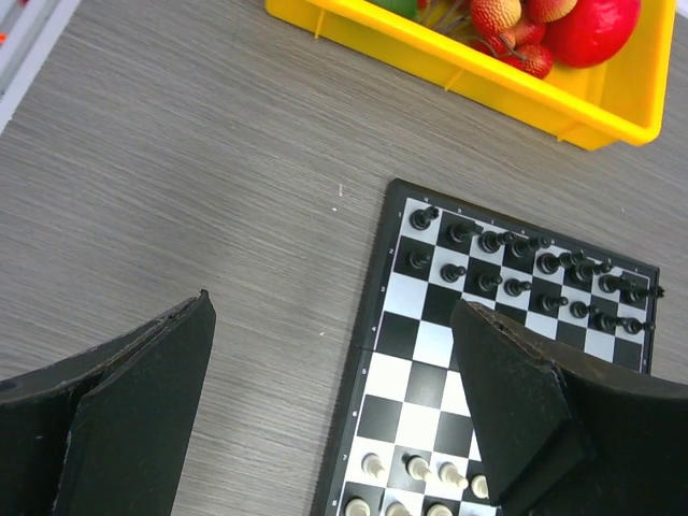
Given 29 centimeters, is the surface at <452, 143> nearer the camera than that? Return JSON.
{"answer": false}
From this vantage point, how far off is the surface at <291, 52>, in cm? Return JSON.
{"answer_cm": 35.9}
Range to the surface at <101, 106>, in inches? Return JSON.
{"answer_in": 12.4}
